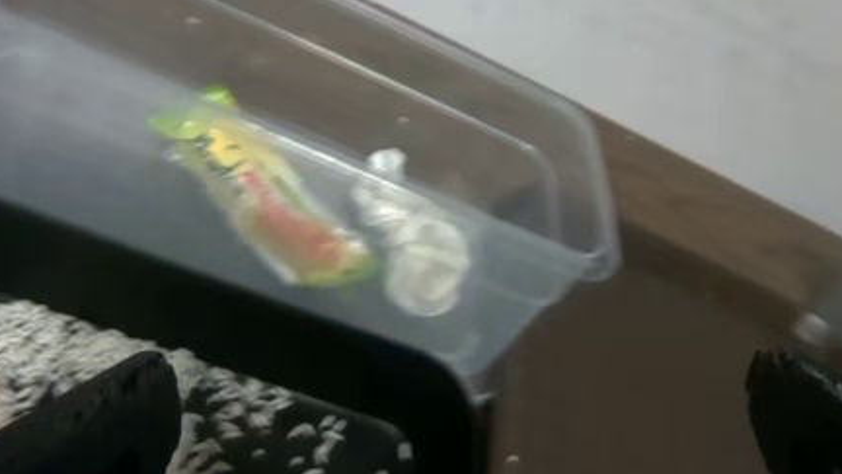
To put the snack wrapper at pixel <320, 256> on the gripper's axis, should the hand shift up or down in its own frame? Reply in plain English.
You'd move down.
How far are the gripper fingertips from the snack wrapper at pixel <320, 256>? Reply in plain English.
roughly 17.4 cm
